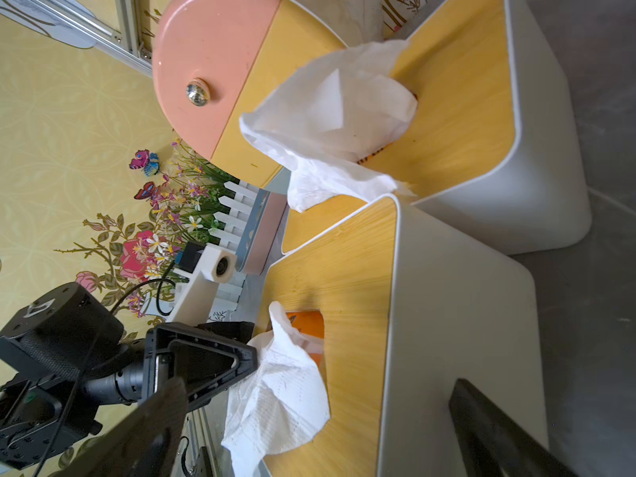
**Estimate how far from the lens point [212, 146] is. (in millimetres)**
About 299 mm.

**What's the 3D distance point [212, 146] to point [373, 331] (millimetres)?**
Around 271 mm.

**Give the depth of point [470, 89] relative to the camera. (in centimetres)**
Roughly 13.4 cm from the viewpoint.

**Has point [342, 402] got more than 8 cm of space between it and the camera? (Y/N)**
Y

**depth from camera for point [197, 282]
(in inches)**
About 11.2 in.

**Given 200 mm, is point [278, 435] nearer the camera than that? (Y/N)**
Y

